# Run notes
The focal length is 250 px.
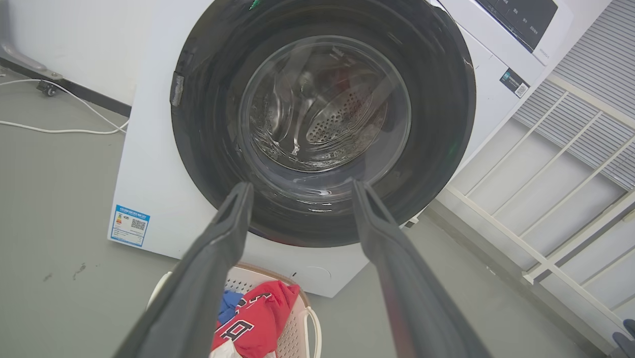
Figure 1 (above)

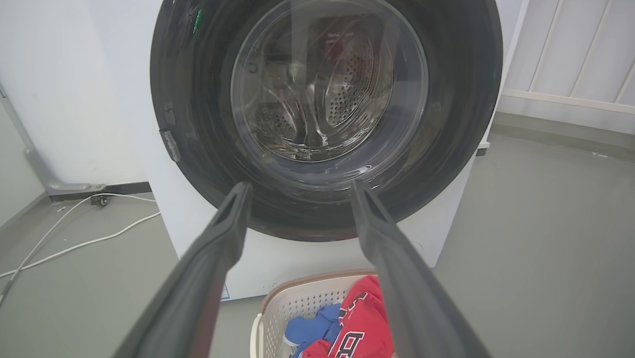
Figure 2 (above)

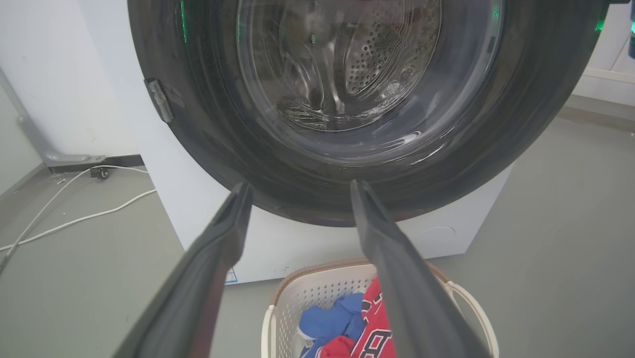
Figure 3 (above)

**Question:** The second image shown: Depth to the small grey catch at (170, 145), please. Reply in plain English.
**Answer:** The image puts the small grey catch at (170, 145) at a depth of 33.8 cm.

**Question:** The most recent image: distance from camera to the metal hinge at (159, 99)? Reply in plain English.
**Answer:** In camera coordinates, the metal hinge at (159, 99) has a depth of 25.6 cm.

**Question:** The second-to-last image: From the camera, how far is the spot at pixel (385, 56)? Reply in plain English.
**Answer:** The spot at pixel (385, 56) appears at a camera distance of 38.2 cm.

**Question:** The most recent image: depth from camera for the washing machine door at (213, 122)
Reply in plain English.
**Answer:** Along the camera's viewing axis, the washing machine door at (213, 122) is 29.6 cm out.

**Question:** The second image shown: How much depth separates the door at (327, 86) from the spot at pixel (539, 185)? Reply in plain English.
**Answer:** Depth-wise, the spot at pixel (539, 185) exceeds the door at (327, 86) by 61.2 cm.

